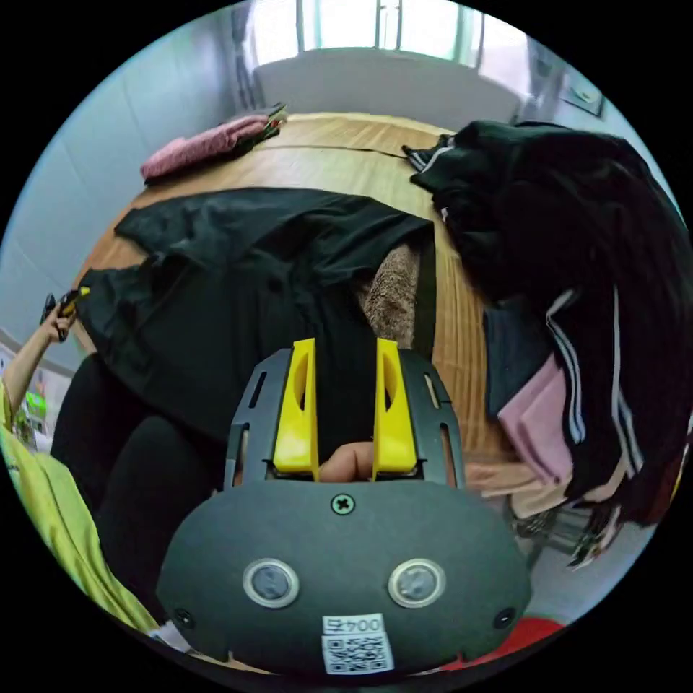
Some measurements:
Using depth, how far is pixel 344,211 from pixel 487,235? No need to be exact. Around 0.24 m.
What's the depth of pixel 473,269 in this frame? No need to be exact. That's 0.30 m.
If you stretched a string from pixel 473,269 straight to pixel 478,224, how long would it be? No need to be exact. It comes to 0.09 m.
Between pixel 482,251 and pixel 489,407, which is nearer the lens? The nearer one is pixel 489,407.
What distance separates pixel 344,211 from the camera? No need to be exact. About 0.28 m.
